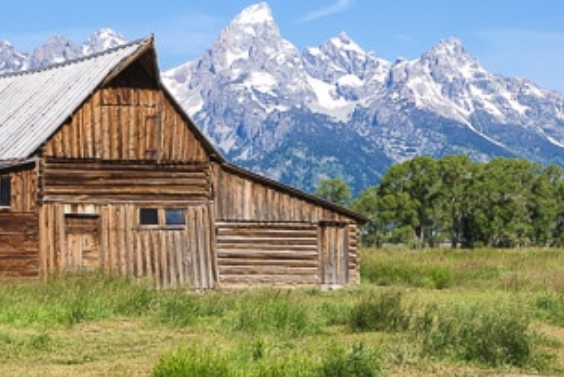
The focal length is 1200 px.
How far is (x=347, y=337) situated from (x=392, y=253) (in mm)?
31567

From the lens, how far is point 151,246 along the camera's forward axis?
120 ft

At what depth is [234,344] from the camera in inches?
745

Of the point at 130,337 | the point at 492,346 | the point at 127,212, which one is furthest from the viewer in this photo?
the point at 127,212

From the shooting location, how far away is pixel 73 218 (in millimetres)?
35348

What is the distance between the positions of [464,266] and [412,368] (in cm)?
2780

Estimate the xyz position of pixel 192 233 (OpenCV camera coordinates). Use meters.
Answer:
(-2.79, 1.38, 37.22)

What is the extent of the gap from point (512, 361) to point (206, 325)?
25.6 feet

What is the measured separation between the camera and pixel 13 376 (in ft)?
52.7

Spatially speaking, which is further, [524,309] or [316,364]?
[524,309]

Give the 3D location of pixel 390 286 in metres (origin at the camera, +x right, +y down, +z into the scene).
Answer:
(3.63, 3.29, 40.33)

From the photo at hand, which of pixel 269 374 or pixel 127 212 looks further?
pixel 127 212

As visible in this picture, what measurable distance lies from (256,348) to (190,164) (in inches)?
854

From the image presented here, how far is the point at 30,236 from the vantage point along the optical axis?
34.3 m

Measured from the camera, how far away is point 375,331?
2245cm

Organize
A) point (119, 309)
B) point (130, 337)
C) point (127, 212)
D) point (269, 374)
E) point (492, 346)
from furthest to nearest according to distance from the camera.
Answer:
point (127, 212)
point (119, 309)
point (130, 337)
point (492, 346)
point (269, 374)

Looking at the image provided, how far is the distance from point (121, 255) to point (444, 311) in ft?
44.5

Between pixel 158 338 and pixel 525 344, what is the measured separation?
680cm

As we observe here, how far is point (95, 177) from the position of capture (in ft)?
117

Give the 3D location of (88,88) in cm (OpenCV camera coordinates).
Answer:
(-591, -305, 3645)

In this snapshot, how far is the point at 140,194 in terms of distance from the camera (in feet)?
119

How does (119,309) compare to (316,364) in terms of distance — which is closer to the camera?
(316,364)

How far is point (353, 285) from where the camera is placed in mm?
39996
